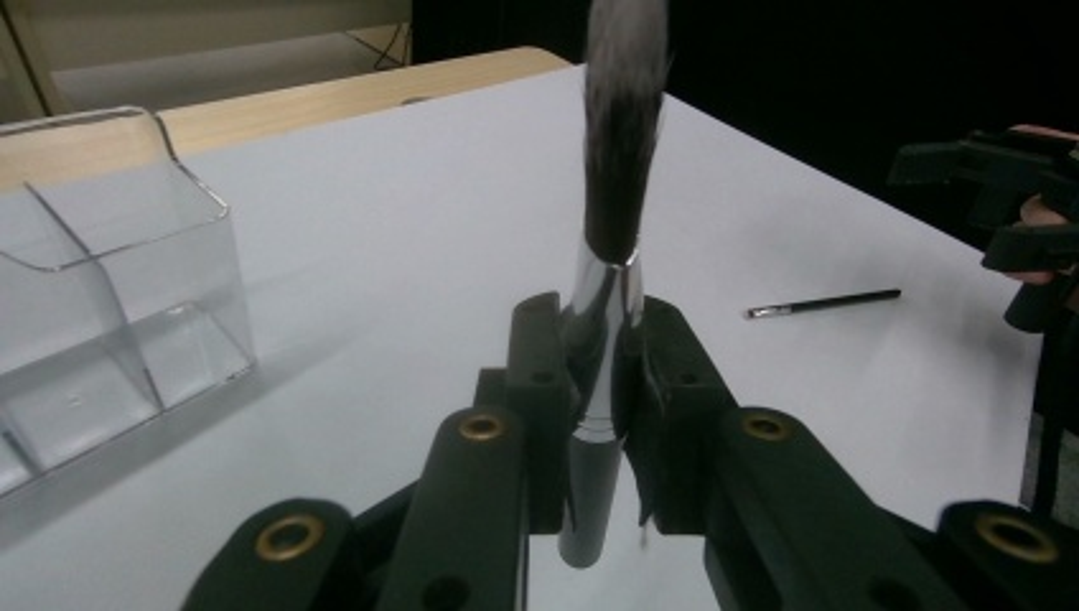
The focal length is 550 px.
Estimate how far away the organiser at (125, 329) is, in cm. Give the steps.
Physical size ≈ 12.2 cm
Edges: (127, 108), (127, 428)
Size in the image = 428 − 108 = 320 px
Distance = focal length × physical size ÷ size in the image = 550 × 12.2 ÷ 320 = 21.0 cm
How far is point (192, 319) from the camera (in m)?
0.21
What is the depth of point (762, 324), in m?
0.36
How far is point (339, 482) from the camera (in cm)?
22.4
